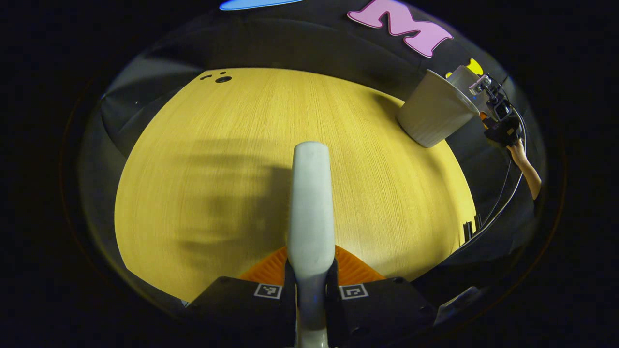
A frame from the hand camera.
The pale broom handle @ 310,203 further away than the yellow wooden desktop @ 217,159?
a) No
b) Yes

a

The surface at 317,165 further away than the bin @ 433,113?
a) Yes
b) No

b

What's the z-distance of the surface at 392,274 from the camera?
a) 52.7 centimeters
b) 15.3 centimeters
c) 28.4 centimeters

b

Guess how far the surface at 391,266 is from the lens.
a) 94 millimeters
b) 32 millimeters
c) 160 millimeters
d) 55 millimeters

c

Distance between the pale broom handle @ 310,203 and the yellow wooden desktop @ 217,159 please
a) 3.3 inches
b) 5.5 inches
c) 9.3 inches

b

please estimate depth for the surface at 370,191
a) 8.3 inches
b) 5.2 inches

a

